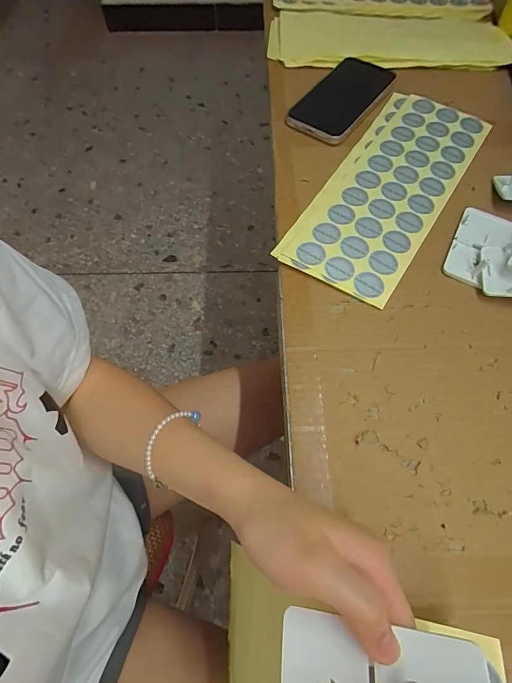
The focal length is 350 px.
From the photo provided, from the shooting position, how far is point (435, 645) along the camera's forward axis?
0.486 feet

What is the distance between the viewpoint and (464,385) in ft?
0.871

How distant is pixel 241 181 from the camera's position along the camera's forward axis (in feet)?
4.390

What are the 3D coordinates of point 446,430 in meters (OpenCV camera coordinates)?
(0.137, 0.064, 0.251)

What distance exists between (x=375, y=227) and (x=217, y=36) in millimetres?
2098

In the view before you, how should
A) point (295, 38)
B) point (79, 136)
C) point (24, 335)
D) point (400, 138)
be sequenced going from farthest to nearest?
1. point (79, 136)
2. point (295, 38)
3. point (400, 138)
4. point (24, 335)

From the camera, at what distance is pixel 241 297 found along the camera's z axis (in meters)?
1.150

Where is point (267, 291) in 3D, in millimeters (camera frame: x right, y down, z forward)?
(37, -164, 1142)

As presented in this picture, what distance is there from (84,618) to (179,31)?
2.248 meters

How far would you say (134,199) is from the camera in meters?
1.305

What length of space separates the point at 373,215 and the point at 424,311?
0.106 m

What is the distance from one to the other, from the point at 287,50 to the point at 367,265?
1.650 feet

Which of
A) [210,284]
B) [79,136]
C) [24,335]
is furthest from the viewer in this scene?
[79,136]

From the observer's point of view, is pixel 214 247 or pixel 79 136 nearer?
pixel 214 247

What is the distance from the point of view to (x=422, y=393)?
0.262 m

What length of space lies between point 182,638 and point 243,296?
35.57 inches

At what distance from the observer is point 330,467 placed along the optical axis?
243 mm

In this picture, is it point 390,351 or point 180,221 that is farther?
point 180,221

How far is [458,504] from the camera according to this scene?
23.1 centimetres

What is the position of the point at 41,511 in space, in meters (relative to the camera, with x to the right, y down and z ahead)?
(-0.135, 0.106, 0.219)

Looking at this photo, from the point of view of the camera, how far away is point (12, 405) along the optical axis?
0.213m

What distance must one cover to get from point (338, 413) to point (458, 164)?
29.9cm

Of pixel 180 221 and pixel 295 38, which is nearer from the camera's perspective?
pixel 295 38
